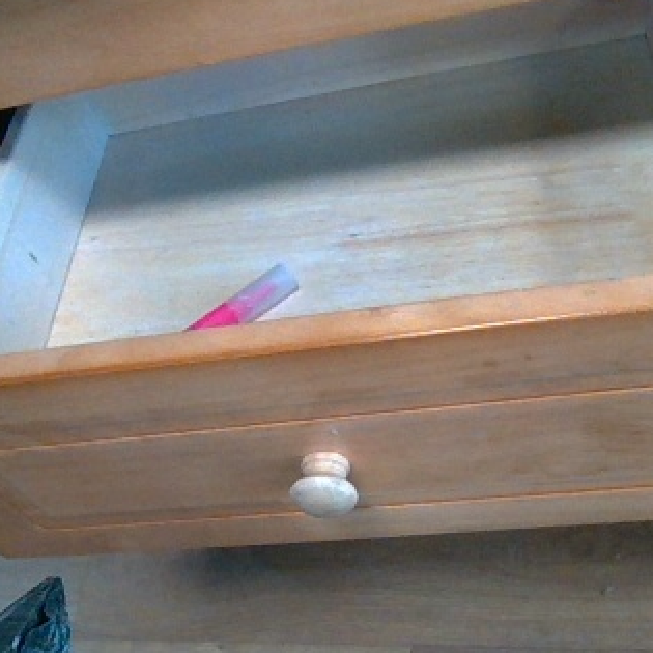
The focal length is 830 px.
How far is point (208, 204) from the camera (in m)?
0.477
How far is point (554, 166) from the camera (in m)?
0.425
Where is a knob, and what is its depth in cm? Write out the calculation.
Location: (324, 492)
Edges: (324, 452), (324, 517)
Apparent size = 517 - 452 = 65 px
Physical size ≈ 2.4 cm
Distance from the camera = focal length * physical size / apparent size = 830 * 2.4 / 65 = 30.6 cm
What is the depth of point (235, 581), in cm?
67.8
